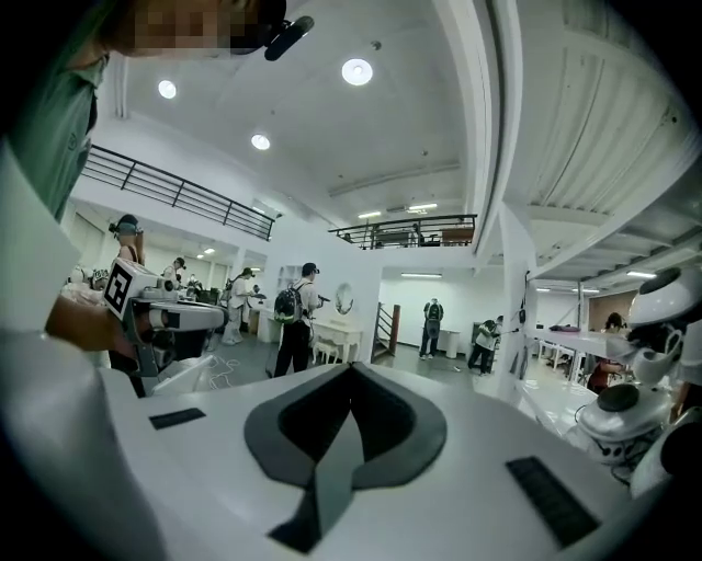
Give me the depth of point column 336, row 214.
approximately 7.17 m
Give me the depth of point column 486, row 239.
approximately 2.09 m
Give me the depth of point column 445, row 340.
approximately 4.10 m
